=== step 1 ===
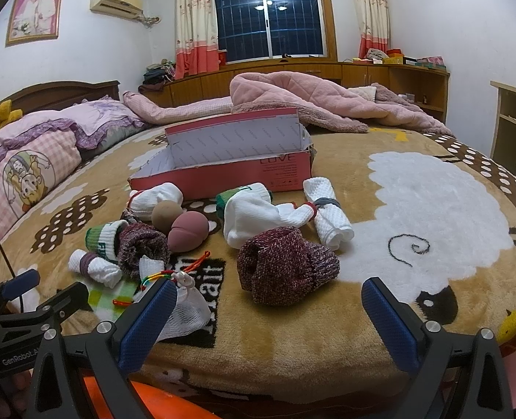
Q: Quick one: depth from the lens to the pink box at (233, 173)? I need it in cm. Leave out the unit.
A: 28.9
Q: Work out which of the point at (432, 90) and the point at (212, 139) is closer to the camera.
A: point at (212, 139)
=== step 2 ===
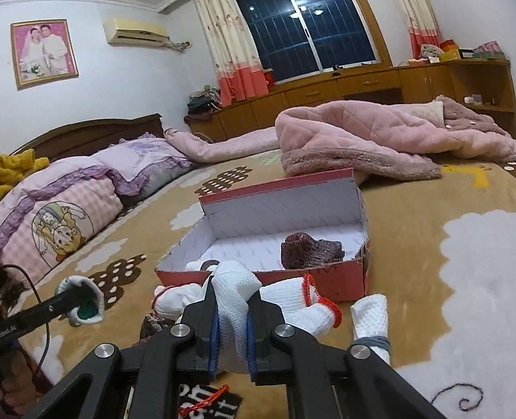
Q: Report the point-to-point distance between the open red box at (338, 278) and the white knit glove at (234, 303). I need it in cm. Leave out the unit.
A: 15.6
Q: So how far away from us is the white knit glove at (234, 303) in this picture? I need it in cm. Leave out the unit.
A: 9.7
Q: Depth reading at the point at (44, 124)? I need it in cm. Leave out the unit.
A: 112.9
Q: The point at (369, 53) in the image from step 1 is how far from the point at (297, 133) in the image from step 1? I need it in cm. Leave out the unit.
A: 249.1
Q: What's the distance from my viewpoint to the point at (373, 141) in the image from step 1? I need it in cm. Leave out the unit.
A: 44.5
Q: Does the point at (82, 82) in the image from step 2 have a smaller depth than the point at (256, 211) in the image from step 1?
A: No.
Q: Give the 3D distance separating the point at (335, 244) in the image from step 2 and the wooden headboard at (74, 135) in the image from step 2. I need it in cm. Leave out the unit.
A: 182.5
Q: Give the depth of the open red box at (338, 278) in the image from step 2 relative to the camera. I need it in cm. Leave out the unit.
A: 22.3
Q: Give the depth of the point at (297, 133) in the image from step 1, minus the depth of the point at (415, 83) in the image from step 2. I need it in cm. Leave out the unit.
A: -125.2
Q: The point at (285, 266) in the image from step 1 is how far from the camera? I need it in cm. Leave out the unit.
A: 14.3
